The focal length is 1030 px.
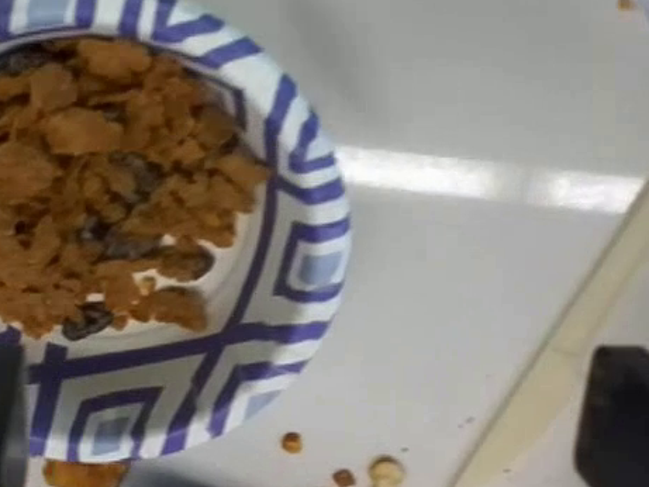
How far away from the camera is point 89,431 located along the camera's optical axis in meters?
0.310

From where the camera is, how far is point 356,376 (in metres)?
0.350

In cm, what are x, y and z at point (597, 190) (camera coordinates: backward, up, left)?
(-32.7, 1.5, -7.7)

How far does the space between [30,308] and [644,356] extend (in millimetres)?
210

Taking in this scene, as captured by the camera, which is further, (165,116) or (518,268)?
(518,268)

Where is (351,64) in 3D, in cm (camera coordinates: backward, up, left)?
(-30.3, 5.1, -0.6)

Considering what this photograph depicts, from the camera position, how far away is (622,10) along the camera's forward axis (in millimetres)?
304

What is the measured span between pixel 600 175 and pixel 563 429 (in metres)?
0.090

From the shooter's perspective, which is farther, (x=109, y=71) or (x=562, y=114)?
(x=562, y=114)

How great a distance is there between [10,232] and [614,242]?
181 millimetres

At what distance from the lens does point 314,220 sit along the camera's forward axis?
284 millimetres

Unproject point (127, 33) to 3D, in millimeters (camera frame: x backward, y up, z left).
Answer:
(-259, 53, 50)

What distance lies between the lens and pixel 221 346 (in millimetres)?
318

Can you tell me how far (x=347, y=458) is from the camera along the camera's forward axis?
36.3 cm

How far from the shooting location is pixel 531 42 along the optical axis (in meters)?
0.306

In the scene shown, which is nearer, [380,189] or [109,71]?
[109,71]

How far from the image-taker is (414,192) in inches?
12.70

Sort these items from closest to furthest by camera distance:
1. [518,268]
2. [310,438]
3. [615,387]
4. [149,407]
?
1. [615,387]
2. [149,407]
3. [518,268]
4. [310,438]

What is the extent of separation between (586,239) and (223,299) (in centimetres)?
11.0

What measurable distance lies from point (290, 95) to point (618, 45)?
97mm

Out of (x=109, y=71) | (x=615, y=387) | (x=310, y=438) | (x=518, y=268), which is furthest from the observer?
(x=310, y=438)

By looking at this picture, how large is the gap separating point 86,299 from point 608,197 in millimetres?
160

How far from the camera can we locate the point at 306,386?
13.76 inches
